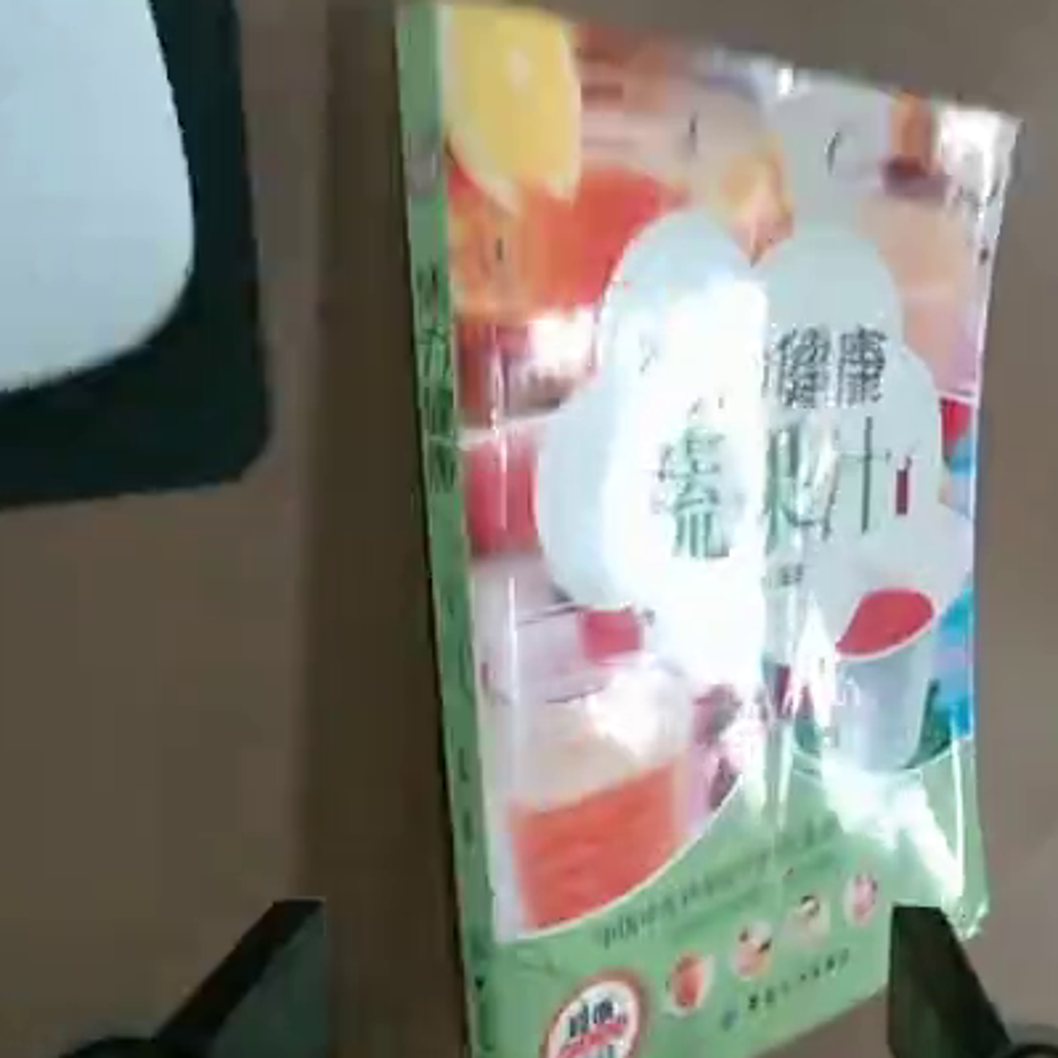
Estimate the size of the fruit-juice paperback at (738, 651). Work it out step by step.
Actual size: about 23.9 cm
Edge pixels: (704, 52), (762, 1050)
Apparent size = sqrt((762 - 704)^2 + (1050 - 52)^2) = 1000 px
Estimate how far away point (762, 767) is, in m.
0.259
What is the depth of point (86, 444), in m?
0.159
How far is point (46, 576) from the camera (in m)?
0.162
